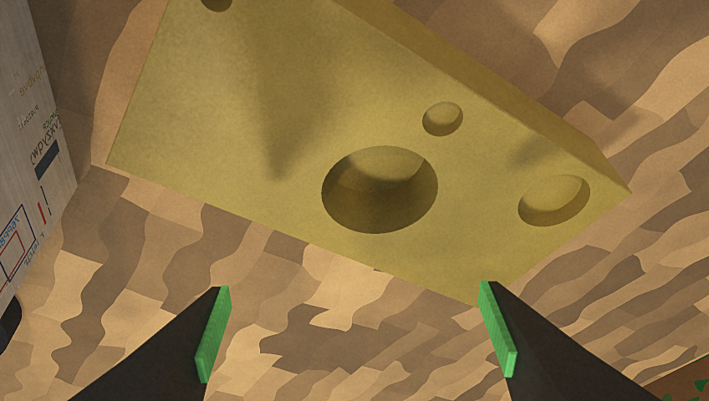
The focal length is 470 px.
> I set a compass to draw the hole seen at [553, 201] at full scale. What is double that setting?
about 3 centimetres
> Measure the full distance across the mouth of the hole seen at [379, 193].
about 4 centimetres
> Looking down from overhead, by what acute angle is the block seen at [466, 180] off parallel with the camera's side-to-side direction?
about 33°
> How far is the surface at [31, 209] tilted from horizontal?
about 90°
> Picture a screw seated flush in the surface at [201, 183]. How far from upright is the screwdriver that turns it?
about 0°
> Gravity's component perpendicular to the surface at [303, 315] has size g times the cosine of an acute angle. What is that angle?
about 0°
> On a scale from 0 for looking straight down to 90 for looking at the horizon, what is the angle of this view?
about 42°
